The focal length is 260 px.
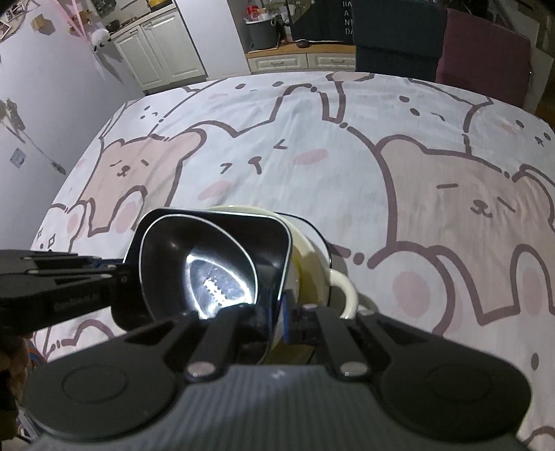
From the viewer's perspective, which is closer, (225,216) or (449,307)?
(225,216)

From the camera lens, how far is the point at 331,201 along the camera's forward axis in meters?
0.316

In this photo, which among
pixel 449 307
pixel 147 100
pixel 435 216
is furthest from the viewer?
pixel 147 100

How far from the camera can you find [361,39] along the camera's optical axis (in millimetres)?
811

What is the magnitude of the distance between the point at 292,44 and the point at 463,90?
72.14 inches

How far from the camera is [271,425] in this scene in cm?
3.9

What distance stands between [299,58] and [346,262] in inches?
80.39

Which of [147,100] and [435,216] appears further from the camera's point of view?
[147,100]

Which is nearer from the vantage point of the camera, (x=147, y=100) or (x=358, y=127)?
(x=358, y=127)

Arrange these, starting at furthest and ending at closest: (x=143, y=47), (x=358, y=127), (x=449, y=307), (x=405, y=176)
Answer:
(x=143, y=47) → (x=358, y=127) → (x=405, y=176) → (x=449, y=307)

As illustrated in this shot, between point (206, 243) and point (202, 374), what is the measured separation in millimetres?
134

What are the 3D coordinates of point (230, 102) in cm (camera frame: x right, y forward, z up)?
(-9.8, 47.8, 27.5)

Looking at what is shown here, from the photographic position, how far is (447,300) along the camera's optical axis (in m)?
0.227

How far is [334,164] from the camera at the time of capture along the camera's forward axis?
343mm

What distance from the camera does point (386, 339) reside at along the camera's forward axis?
0.066 m

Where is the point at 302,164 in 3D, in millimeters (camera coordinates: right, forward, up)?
(35, 354, 101)

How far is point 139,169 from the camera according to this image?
1.431 ft

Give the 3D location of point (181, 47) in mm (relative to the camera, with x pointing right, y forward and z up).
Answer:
(-873, 1774, 1717)

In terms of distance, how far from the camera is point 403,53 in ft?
2.579

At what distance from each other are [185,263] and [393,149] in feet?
1.046

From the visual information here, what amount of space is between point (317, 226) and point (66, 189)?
2.095ft

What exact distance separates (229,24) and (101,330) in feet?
7.136

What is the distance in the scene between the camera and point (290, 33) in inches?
64.48
